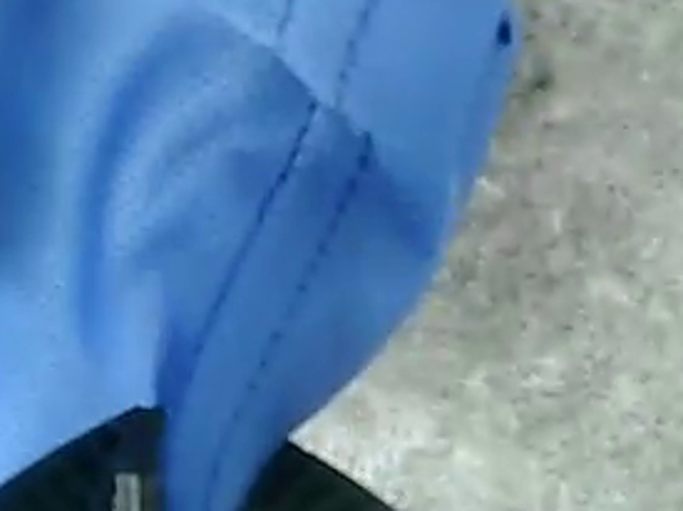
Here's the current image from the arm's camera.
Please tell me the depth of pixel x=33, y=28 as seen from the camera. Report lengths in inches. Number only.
4.5
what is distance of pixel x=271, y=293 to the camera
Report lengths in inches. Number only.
5.0
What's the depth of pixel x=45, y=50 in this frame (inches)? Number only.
4.6
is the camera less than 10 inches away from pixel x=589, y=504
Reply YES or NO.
YES
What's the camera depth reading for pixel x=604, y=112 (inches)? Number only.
5.7
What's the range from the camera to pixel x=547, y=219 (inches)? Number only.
6.0
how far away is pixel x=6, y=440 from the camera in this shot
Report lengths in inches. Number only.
5.2
